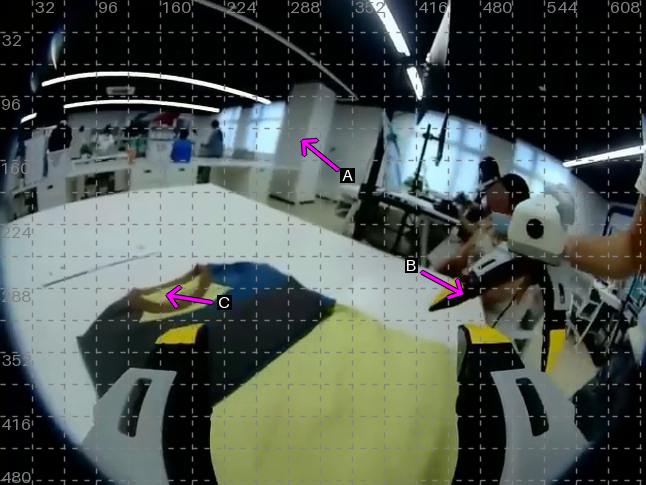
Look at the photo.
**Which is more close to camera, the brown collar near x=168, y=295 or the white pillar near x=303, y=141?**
The brown collar.

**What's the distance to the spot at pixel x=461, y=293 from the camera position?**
20.8 cm.

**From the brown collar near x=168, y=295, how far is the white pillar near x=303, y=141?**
424.6 cm.

